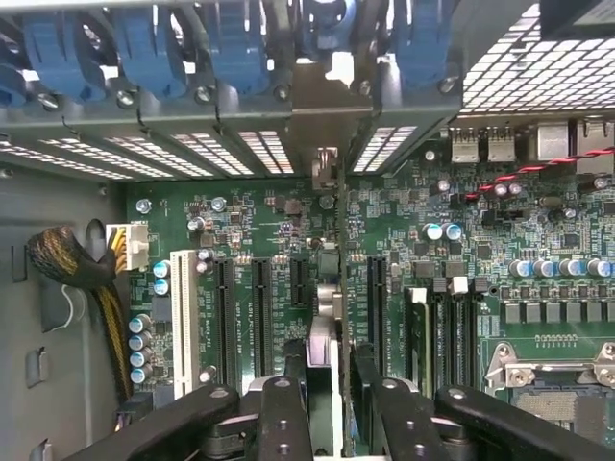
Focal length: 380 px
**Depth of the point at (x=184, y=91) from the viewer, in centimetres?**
9.4 centimetres

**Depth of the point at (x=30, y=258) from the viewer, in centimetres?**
14.9 centimetres

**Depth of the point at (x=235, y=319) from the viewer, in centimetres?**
20.7 centimetres

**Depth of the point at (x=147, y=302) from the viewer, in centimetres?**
20.9 centimetres

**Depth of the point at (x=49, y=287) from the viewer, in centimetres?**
15.7 centimetres

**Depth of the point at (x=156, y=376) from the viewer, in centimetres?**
20.8 centimetres

